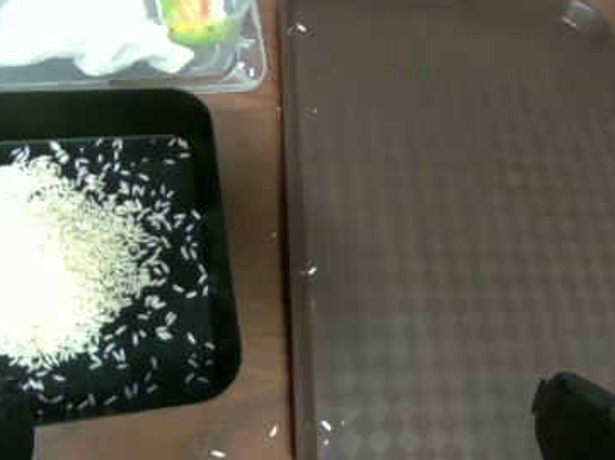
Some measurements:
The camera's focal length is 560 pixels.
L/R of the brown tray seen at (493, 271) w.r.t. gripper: right
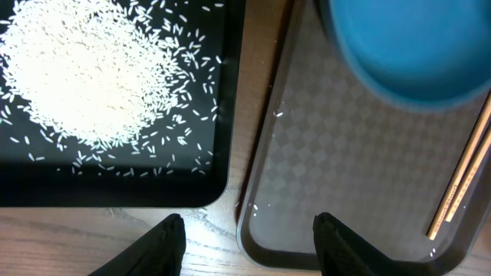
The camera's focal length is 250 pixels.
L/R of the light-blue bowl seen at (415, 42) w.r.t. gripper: right
